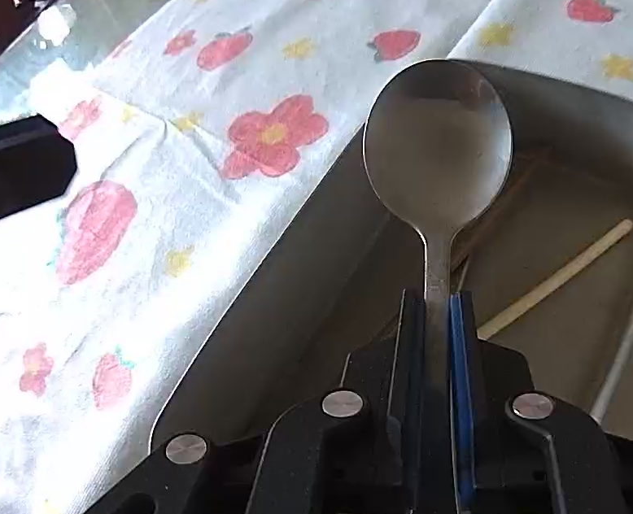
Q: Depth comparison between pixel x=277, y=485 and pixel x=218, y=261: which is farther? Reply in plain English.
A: Between pixel x=218, y=261 and pixel x=277, y=485, the one that lies farther from the camera is pixel x=218, y=261.
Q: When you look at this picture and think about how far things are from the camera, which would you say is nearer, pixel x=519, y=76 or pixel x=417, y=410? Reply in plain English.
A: Comparing pixel x=519, y=76 with pixel x=417, y=410, the nearer to the camera is pixel x=417, y=410.
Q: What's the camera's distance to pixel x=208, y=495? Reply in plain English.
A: The z-distance from the camera to pixel x=208, y=495 is 7.3 centimeters.
